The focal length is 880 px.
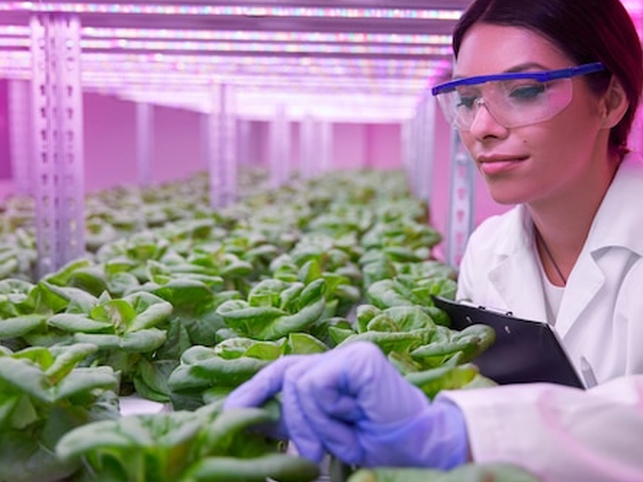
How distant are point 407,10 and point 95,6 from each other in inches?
38.6

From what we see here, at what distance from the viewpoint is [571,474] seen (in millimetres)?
1224

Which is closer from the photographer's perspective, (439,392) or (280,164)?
(439,392)

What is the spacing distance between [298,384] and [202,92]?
22.0ft

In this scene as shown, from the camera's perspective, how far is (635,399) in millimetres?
1298

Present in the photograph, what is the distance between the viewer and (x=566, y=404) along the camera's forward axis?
50.8 inches

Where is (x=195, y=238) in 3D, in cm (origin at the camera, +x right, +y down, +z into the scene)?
(-59, -1, 417)

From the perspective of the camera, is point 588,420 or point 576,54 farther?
point 576,54

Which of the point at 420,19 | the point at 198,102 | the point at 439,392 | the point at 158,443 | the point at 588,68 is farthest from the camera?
the point at 198,102

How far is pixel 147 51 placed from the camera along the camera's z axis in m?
3.94

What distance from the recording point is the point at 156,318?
1.90 meters

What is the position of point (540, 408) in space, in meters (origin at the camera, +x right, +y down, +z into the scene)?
(0.32, 0.24, 1.27)

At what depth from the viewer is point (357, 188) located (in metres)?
8.97

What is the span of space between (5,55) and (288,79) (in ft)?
6.92

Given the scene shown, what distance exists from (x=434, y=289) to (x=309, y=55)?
181 cm

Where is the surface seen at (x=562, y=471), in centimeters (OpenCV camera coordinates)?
(34, 32, 122)

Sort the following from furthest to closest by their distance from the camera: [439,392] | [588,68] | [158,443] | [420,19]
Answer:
[420,19]
[588,68]
[439,392]
[158,443]

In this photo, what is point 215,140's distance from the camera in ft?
22.8

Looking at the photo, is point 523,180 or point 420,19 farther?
point 420,19

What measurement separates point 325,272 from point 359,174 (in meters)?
10.9

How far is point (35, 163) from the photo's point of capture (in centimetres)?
325

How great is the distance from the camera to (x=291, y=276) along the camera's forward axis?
8.34 feet

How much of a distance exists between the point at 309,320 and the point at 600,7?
939 millimetres
